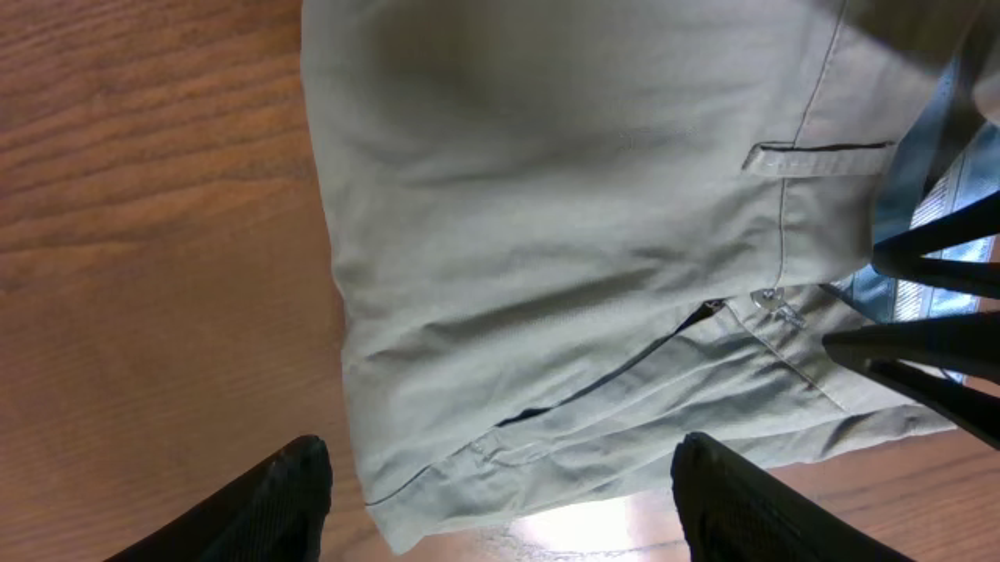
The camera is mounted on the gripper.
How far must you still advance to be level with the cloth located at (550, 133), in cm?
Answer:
11.0 cm
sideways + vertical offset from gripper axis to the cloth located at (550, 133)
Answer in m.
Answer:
right: 0.017 m; up: 0.041 m
